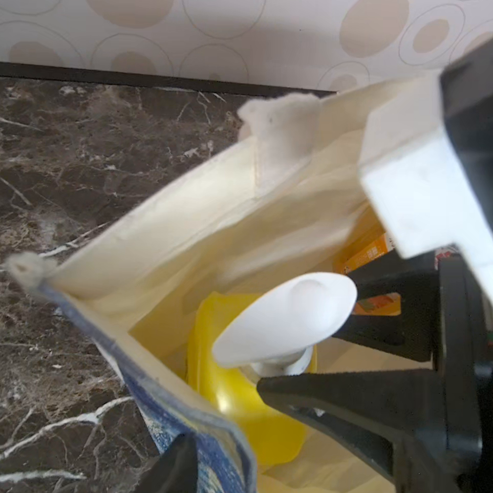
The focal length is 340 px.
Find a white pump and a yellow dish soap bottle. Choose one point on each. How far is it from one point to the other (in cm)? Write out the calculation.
White pump: pixel (300, 312), depth ≈ 12.6 cm
Yellow dish soap bottle: pixel (256, 335), depth ≈ 12.9 cm
Gap across the image ≈ 1.9 cm
Depth gap = 12.9 - 12.6 = 0.3 cm
Distance = √(gap across the image² + depth gap²) = √(1.9² + 0.3²) = 1.9 cm
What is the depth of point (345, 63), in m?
0.563
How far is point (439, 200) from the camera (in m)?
0.071
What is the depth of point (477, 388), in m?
0.110
